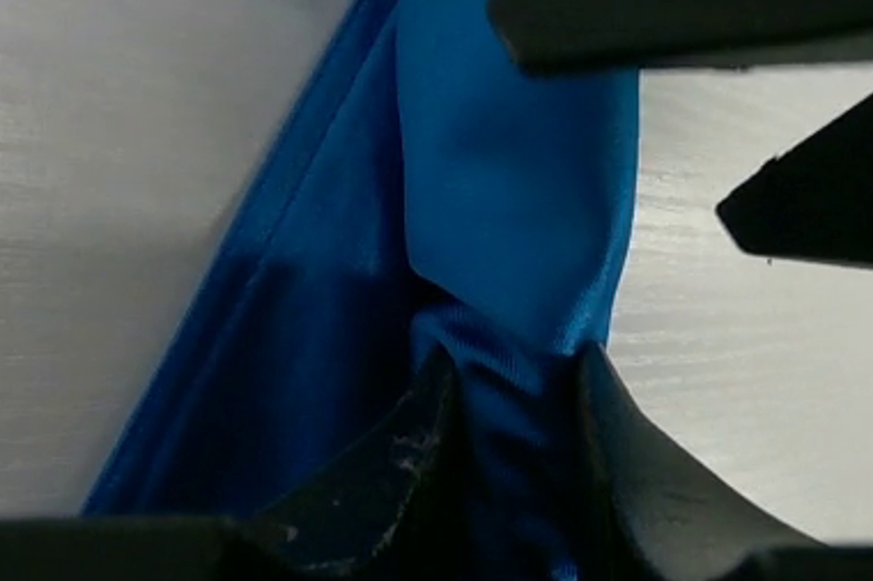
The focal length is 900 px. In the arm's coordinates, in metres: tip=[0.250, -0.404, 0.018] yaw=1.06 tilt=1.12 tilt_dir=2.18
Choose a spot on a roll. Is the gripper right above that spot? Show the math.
Roll: pixel (515, 180)
Spot straight below the gripper: (512, 364)
Offset right in the image ≈ -0.011 m
Offset up in the image ≈ 0.027 m
Image right, in the arm's axes = (cos(yaw), sin(yaw)) = (cos(1.06), sin(1.06)) = (0.489, 0.872)
Image up, in the arm's axes = (-sin(yaw), cos(yaw)) = (-0.872, 0.489)
Move = offset right × image right + offset up × image up = -0.011 × (0.489, 0.872) + 0.027 × (-0.872, 0.489) = (-0.029, 0.004) m
Goal = tip + move = (0.250, -0.404) + (-0.029, 0.004) = (0.221, -0.400) m
Distance to move = √((-0.029)² + 0.004²) = 0.029 m
Lined up (within 0.02 m)? 0.029 ≥ 0.02, so no
